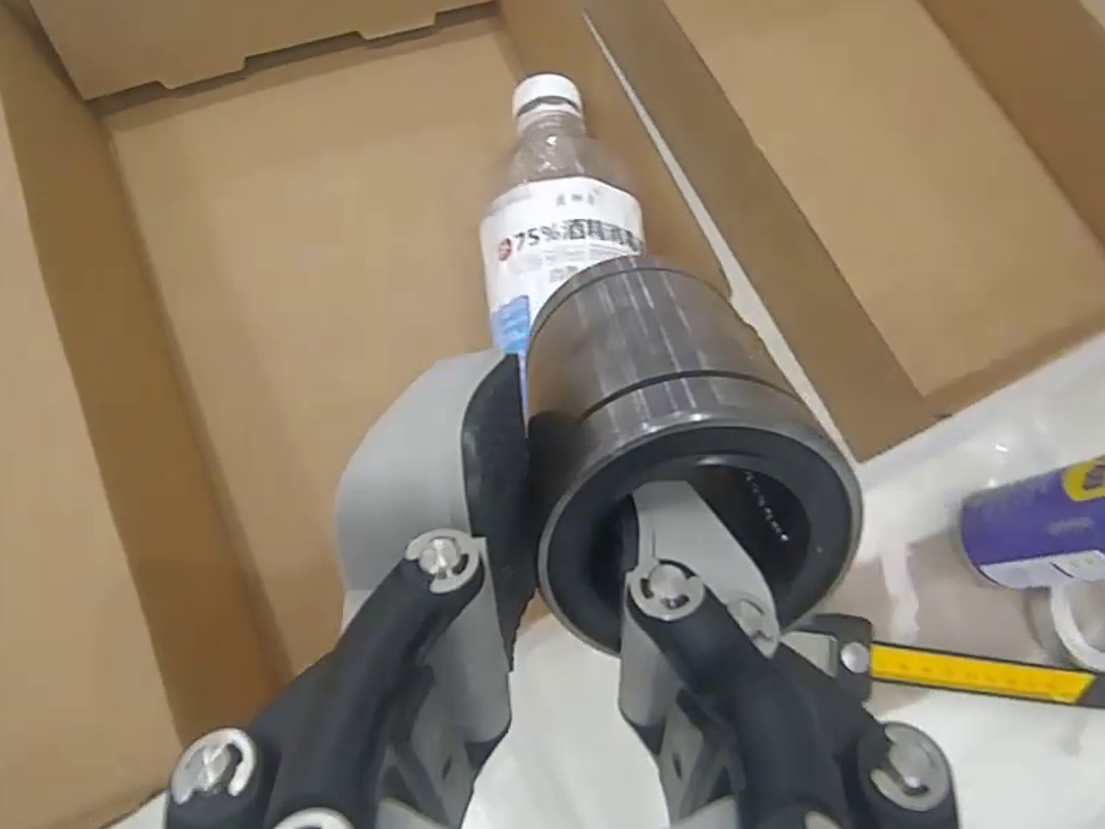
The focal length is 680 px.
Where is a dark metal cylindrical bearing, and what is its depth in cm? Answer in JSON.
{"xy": [647, 379], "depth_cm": 11.3}
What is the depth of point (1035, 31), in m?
0.346
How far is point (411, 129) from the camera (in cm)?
32.5
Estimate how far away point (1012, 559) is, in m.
0.267
